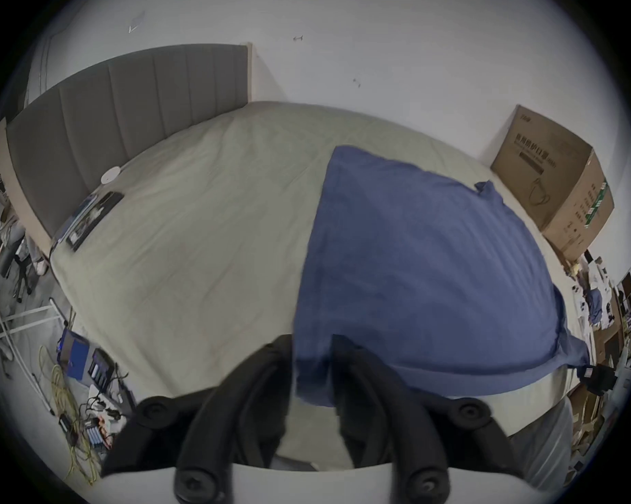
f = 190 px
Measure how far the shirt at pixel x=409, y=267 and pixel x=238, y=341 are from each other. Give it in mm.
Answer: Close to 195 mm.
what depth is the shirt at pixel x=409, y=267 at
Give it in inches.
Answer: 8.2 in from the camera.
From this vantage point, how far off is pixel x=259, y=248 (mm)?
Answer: That's 214 mm.
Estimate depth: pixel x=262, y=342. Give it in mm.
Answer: Its depth is about 150 mm.
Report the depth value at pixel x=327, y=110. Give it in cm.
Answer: Roughly 77.0 cm from the viewpoint.
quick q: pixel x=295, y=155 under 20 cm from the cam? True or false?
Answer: false
